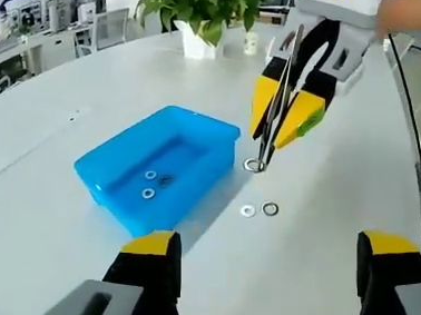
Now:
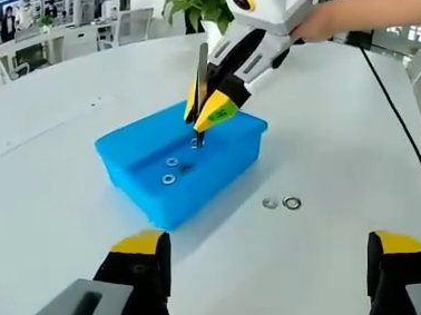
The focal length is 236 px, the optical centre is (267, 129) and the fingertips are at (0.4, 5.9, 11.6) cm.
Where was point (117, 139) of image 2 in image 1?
[97, 157]
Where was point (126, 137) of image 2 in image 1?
[105, 153]
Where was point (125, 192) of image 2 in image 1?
[108, 209]
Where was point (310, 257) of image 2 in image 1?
[291, 263]
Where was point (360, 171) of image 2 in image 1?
[341, 170]
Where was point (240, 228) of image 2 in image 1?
[221, 238]
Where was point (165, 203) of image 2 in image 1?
[146, 218]
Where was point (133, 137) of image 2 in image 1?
[112, 152]
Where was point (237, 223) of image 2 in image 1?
[218, 233]
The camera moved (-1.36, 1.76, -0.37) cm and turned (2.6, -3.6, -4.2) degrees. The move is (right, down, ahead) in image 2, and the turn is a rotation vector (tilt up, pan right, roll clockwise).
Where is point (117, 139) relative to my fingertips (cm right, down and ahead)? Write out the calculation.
Match in image 1: (97, 157)
Lens distortion: too large to triangulate
Depth ≈ 22.5 cm
Right of the camera ≈ -16.7 cm
Down from the camera ≈ 1.1 cm
From the fingertips = (right, down, depth) - fingertips = (-16.7, 1.1, 22.5) - (0.4, 5.9, 11.6) = (-17.1, -4.8, 10.9) cm
Between the fingers? no
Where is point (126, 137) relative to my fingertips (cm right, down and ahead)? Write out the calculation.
Match in image 1: (105, 153)
Lens distortion: too large to triangulate
Depth ≈ 23.6 cm
Right of the camera ≈ -16.2 cm
Down from the camera ≈ 0.9 cm
From the fingertips = (right, down, depth) - fingertips = (-16.2, 0.9, 23.6) - (0.4, 5.9, 11.6) = (-16.6, -5.0, 12.0) cm
Between the fingers? no
